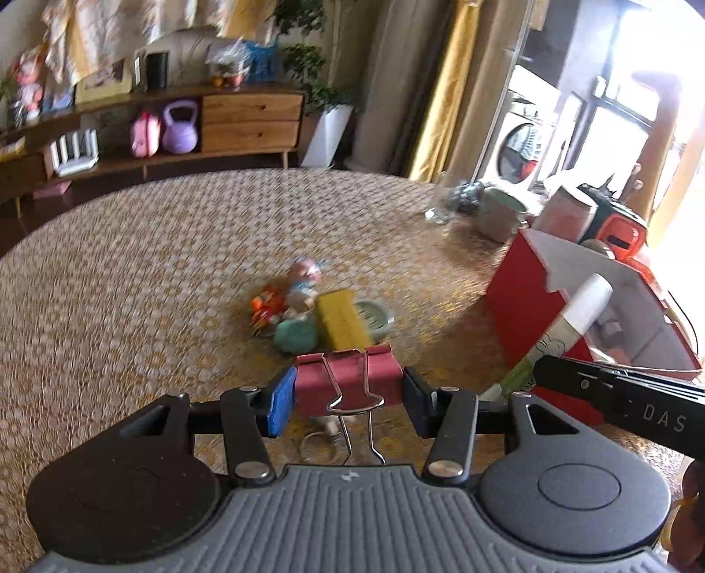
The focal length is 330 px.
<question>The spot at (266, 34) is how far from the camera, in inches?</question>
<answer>It's roughly 48.8 inches from the lens.</answer>
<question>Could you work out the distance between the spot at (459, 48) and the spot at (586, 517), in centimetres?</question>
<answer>Estimated: 182.6 centimetres.</answer>
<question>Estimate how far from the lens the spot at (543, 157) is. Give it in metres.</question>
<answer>That's 2.068 metres.</answer>
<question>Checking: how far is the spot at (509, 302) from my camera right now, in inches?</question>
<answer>14.1 inches from the camera.</answer>
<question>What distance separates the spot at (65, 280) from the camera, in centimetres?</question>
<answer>I'd estimate 29.0 centimetres.</answer>
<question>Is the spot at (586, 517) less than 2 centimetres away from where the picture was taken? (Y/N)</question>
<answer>N.</answer>
